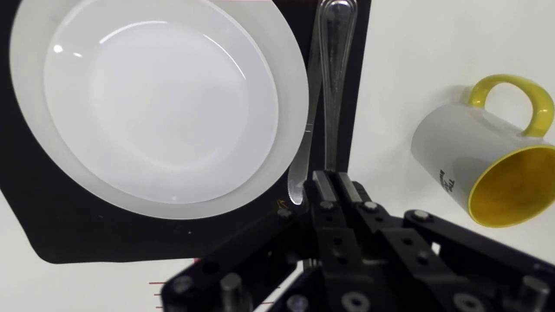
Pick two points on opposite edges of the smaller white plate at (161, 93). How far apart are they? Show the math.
True size: about 19.3 cm
Edge pixels: (47, 101), (277, 101)
Size in pixels = 277 - 47 = 230 px
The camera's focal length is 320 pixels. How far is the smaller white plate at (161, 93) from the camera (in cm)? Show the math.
Distance from the camera = focal length * true size / size in pixels = 320 * 19.3 / 230 = 26.9 cm
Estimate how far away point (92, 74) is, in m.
0.265
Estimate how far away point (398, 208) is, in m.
0.382
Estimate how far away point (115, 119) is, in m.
0.285
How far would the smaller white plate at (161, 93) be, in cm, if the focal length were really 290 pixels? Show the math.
Distance from the camera = focal length * true size / size in pixels = 290 * 19.3 / 230 = 24.3 cm
